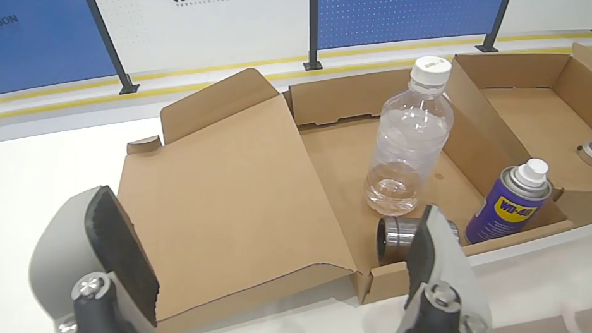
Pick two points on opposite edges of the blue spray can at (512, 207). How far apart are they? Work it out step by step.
Physical size ≈ 4.3 cm
Endpoints: (491, 188), (527, 220)
Size in the image = √((527 − 491)² + (220 − 188)²) = 48 px
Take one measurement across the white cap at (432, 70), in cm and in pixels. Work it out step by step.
Physical size ≈ 2.9 cm
Endpoints: (413, 66), (448, 75)
Size in the image = √((448 − 413)² + (75 − 66)²) = 36 px
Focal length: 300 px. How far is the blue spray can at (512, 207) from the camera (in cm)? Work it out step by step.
Distance = focal length × physical size ÷ size in the image = 300 × 4.3 ÷ 48 = 26.9 cm
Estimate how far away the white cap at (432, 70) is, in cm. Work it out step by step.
Distance = focal length × physical size ÷ size in the image = 300 × 2.9 ÷ 36 = 24.2 cm
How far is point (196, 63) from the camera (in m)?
2.274
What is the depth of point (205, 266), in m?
0.306
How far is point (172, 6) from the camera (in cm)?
197.6
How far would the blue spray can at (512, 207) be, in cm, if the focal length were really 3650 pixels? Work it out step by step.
Distance = focal length × physical size ÷ size in the image = 3650 × 4.3 ÷ 48 = 327.0 cm
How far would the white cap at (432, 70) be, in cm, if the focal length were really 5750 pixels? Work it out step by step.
Distance = focal length × physical size ÷ size in the image = 5750 × 2.9 ÷ 36 = 463.2 cm
